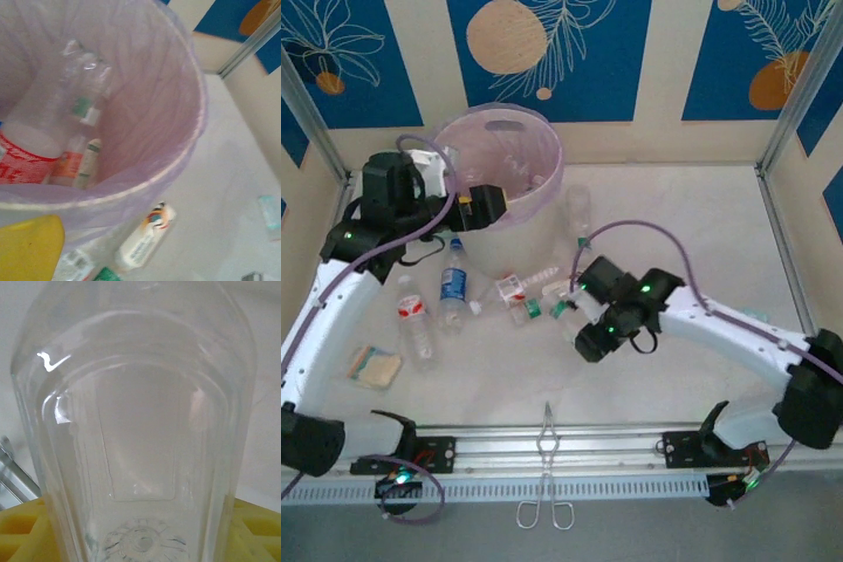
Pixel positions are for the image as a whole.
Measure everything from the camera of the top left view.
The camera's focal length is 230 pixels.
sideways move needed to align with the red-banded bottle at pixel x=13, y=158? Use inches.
left by 6.4
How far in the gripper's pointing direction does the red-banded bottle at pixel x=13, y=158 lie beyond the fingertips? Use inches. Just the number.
5.0
